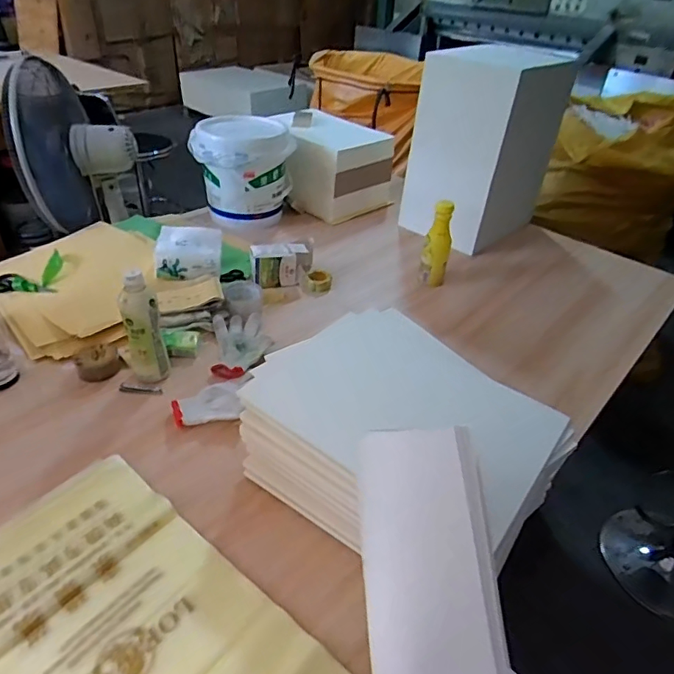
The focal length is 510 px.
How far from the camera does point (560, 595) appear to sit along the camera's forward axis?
1.462 metres

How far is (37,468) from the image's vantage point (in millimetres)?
777

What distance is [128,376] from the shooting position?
35.75 inches

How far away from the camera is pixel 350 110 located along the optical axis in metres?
2.168

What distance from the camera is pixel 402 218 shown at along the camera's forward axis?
1468 mm

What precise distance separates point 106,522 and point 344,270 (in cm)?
83.6

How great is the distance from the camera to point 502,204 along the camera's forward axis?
1.572 meters

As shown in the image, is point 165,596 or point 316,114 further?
point 316,114

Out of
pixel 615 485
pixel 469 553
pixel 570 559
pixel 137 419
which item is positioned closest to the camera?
pixel 469 553

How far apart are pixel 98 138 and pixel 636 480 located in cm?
194.8

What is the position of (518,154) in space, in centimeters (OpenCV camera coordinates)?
(51.4, -51.6, 143.5)

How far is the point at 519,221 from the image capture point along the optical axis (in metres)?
1.583

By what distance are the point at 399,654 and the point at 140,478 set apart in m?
0.458

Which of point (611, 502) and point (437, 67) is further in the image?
point (611, 502)

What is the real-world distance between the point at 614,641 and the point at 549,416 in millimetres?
1147

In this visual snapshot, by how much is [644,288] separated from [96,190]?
1388 mm

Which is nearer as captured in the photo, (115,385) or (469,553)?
(469,553)

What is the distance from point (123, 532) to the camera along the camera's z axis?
66.2 centimetres

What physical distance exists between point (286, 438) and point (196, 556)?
7.40 inches

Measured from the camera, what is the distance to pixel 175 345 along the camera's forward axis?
0.951 m

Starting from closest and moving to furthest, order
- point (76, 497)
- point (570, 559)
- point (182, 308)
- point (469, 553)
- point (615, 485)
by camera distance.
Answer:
point (469, 553)
point (76, 497)
point (182, 308)
point (570, 559)
point (615, 485)

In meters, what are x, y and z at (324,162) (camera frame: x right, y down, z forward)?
(-0.033, -0.471, 1.371)

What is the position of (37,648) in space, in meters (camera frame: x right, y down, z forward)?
(-0.329, 0.342, 0.556)
